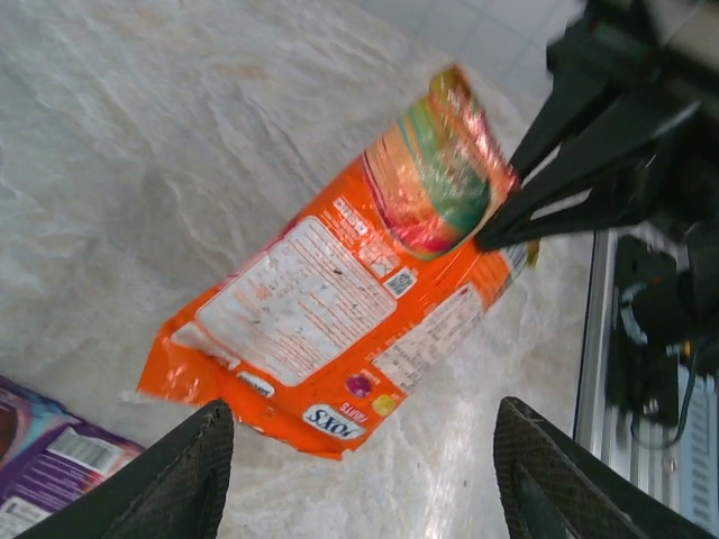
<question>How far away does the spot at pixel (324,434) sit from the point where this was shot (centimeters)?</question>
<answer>It's 21.2 cm away.</answer>
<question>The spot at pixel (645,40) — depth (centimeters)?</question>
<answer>Close to 17.5 cm.</answer>
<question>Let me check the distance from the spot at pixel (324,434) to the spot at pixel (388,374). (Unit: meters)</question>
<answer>About 0.043 m, straight-line.</answer>
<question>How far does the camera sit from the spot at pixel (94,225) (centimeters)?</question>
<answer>Somewhere near 33.0 cm.</answer>
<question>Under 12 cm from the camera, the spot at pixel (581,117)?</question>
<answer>No.</answer>
